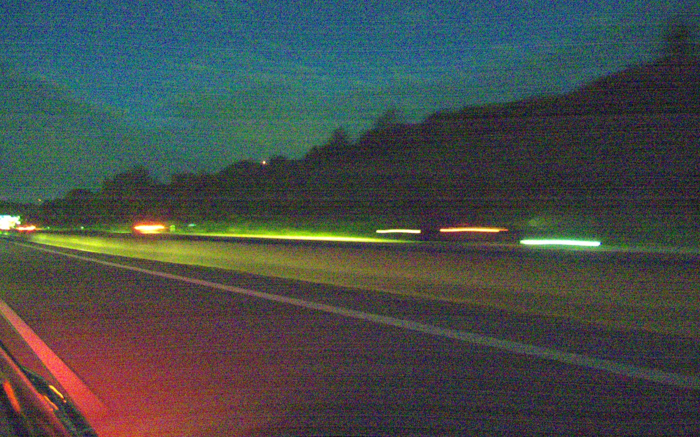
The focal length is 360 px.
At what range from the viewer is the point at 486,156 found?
36.4 meters

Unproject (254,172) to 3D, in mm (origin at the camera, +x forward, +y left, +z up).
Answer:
(66983, 16605, 8101)

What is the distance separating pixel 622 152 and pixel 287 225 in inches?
1290

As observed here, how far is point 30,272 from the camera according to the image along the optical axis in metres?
11.5

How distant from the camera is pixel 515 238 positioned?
1685 centimetres

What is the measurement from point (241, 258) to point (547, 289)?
825 cm

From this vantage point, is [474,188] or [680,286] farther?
[474,188]

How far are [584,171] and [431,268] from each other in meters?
23.4

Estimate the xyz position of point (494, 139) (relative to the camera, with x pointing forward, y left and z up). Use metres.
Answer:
(40.11, -16.57, 8.34)

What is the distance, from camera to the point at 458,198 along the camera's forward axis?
30.5m

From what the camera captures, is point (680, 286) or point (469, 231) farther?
point (469, 231)

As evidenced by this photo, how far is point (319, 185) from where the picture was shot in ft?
167

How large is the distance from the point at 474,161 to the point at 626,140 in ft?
40.9

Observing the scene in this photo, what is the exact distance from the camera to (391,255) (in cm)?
742

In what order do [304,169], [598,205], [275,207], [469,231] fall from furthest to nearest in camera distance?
[304,169]
[275,207]
[598,205]
[469,231]

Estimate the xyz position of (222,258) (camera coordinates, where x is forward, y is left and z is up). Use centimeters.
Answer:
(1162, 390, -129)

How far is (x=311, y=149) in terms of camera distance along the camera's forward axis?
6006 cm

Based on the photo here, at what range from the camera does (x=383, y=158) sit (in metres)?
49.0

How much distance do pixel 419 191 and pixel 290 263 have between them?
26235 mm

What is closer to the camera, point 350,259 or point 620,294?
point 620,294

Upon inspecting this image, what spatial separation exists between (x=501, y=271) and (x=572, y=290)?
3.36ft

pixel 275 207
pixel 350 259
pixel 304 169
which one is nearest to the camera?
pixel 350 259

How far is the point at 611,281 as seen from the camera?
503 centimetres
